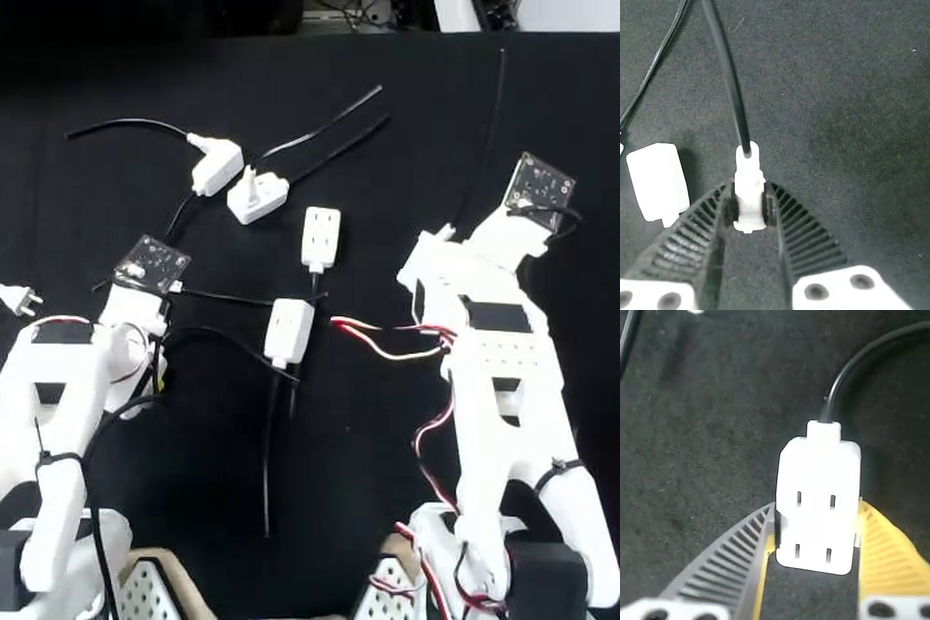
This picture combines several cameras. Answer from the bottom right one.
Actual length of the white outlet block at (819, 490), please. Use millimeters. 56 millimetres
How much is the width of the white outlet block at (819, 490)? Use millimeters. 30 millimetres
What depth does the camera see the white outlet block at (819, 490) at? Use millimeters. 107 millimetres
